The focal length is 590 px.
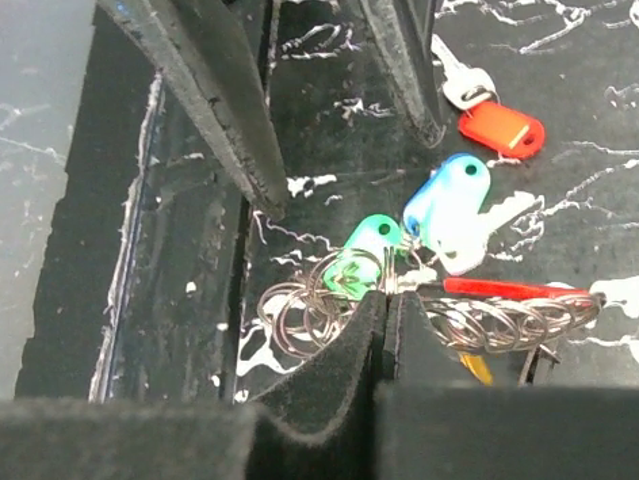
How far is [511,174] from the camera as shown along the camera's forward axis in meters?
0.273

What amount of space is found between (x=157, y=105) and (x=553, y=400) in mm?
365

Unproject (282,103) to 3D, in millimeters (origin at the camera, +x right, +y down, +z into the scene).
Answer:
(-19, -76, 337)

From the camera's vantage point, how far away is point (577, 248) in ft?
0.821

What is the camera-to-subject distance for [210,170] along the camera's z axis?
342 mm

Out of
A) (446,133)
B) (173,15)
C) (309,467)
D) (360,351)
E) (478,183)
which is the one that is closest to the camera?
(309,467)

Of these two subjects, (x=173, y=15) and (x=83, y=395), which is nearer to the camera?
(x=173, y=15)

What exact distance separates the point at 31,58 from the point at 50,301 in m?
0.176

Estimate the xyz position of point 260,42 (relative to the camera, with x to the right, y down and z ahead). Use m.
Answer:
(-0.033, -0.117, 0.357)

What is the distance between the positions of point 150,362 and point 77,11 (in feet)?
0.825

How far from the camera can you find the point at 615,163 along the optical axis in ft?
0.837

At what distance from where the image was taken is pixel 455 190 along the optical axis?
0.276 meters

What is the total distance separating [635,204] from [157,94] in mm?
277

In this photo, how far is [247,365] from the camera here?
11.58 inches

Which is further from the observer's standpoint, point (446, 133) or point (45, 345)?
point (45, 345)

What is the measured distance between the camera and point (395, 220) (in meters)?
0.288

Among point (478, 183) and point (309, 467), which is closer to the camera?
point (309, 467)

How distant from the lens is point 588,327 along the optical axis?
23.9 cm

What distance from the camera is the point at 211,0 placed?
0.148 m

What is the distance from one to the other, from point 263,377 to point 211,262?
0.070 m

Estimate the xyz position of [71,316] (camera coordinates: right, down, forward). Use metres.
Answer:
(-0.130, 0.041, 0.341)

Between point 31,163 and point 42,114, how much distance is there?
3.4cm

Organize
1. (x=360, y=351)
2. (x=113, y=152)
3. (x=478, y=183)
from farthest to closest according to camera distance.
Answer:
(x=113, y=152)
(x=478, y=183)
(x=360, y=351)
